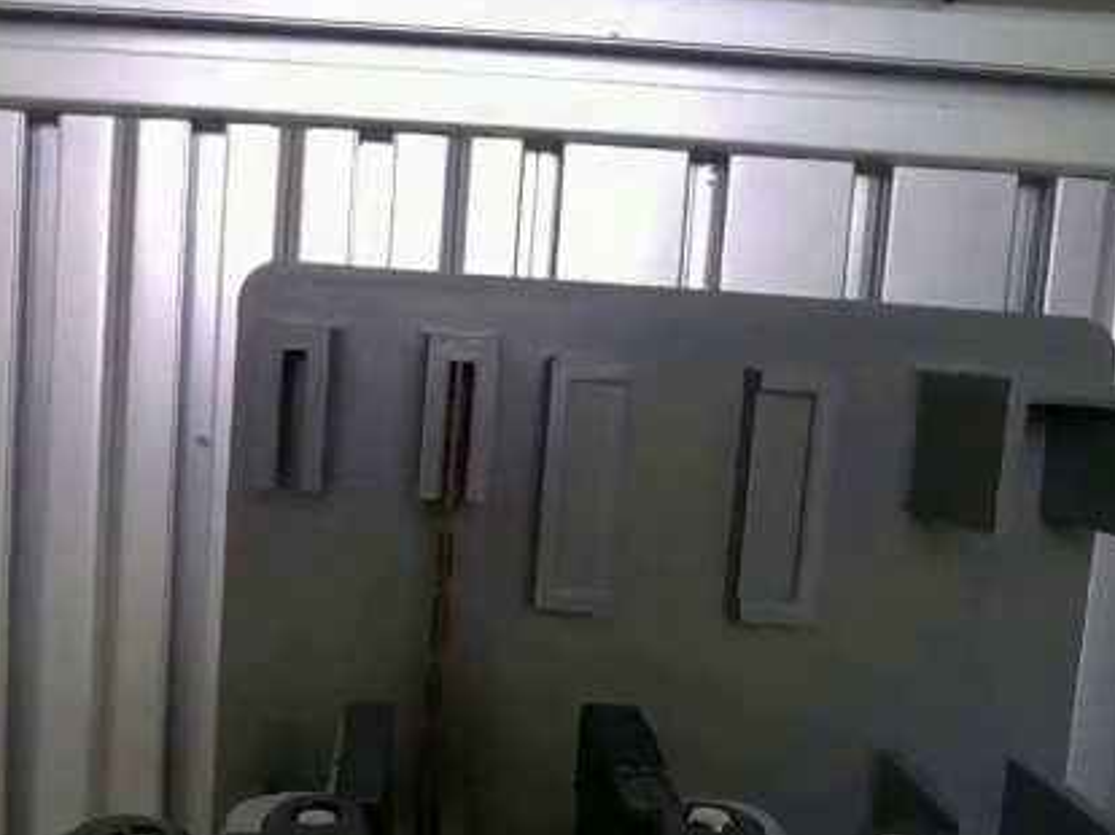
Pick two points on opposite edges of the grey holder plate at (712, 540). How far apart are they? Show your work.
Real size ≈ 20.5 cm
Edge pixels: (223, 630), (1073, 682)
Apparent size = √((1073 - 223)² + (682 - 630)²) = 852 px
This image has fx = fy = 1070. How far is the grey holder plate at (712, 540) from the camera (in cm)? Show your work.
Depth = focal length · real size / apparent size = 1070 · 20.5 / 852 = 25.7 cm
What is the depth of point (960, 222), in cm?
25.2
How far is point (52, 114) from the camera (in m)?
0.25
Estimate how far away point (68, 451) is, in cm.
25.7
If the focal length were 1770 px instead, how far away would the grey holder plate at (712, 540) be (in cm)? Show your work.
Depth = focal length · real size / apparent size = 1770 · 20.5 / 852 = 42.6 cm
